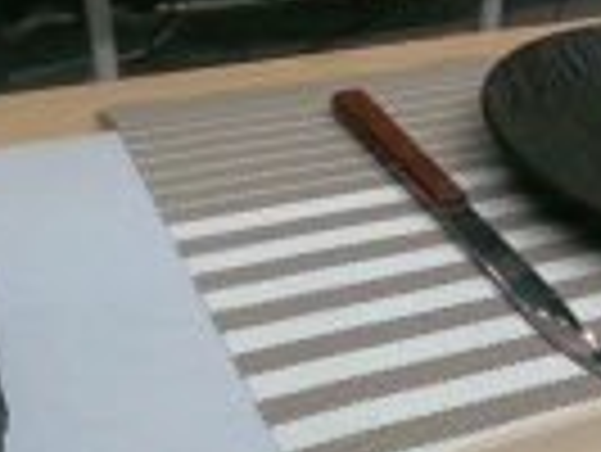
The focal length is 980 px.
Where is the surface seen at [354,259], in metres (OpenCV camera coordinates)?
(0.019, 0.012, 0.341)

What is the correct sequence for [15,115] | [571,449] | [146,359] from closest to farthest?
[571,449]
[146,359]
[15,115]

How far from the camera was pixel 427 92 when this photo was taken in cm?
45.9

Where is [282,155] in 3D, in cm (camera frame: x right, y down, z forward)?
(-0.6, -2.8, 40.8)

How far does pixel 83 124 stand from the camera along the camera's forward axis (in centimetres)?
46.5

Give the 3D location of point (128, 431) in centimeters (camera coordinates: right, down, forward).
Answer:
(-4.7, 5.7, 27.1)

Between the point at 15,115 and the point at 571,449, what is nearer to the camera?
the point at 571,449

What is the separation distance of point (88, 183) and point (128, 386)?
0.405 ft

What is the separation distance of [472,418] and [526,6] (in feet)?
7.206

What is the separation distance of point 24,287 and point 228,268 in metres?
0.066

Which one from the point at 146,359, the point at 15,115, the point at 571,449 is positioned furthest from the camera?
the point at 15,115

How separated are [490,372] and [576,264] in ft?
0.224

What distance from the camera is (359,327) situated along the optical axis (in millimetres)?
310

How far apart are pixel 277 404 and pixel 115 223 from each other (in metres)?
0.116

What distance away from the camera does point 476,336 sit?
11.97 inches

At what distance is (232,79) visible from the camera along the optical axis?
0.524 metres

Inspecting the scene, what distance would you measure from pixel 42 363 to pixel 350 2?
2120 mm

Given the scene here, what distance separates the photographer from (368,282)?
0.330 metres

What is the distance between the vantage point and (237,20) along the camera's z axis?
222.8 cm

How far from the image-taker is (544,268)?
335 mm

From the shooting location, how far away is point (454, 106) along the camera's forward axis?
1.461 ft
